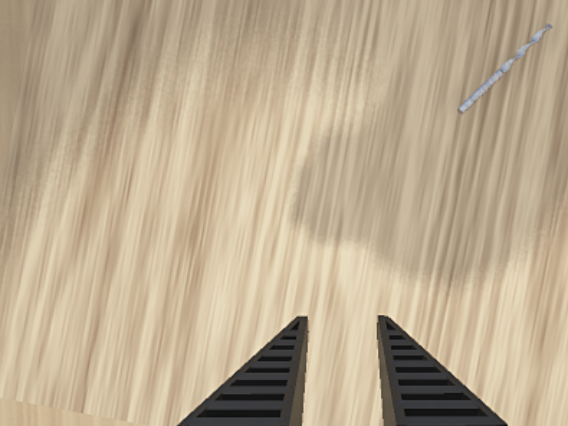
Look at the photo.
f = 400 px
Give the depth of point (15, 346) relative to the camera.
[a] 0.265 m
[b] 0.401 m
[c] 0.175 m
c
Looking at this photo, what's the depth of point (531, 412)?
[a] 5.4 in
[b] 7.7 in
a
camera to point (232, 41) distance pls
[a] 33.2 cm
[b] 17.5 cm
b
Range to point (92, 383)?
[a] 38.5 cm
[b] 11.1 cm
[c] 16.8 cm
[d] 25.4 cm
c
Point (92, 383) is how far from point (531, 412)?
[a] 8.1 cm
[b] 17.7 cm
b
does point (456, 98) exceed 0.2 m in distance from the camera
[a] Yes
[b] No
b
